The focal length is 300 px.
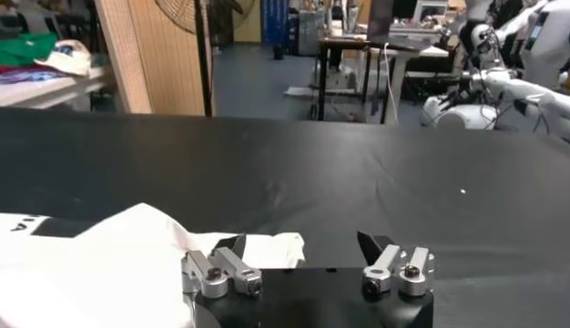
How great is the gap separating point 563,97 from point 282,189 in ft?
4.652

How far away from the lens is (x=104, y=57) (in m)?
1.043

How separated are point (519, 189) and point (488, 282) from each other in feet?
0.613

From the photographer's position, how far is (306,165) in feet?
1.379

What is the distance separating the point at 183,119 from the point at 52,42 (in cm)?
68.7

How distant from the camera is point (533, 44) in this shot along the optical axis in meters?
1.357

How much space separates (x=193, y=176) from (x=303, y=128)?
219mm

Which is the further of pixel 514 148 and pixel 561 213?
pixel 514 148

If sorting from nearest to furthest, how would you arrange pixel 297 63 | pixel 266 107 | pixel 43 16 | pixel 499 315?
pixel 499 315 < pixel 43 16 < pixel 266 107 < pixel 297 63

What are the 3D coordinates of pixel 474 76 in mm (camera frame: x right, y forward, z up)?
(825, 1288, 377)

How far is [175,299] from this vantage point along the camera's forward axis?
22.0 cm

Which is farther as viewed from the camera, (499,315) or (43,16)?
(43,16)

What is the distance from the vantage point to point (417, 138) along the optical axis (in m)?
0.499

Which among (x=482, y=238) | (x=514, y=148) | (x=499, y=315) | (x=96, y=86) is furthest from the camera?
(x=96, y=86)

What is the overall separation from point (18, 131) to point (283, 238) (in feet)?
1.718

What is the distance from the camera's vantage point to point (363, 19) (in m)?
3.715

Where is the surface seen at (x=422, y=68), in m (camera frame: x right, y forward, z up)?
(1.628, 3.541, 1.128)

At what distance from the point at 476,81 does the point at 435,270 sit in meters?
1.307

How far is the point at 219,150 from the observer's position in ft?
1.495

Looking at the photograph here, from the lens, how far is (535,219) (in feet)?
1.050

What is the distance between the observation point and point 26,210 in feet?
1.085

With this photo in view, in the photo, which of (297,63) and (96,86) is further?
(297,63)

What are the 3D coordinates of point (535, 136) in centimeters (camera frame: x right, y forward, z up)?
(43.4, 50.9, 4.8)
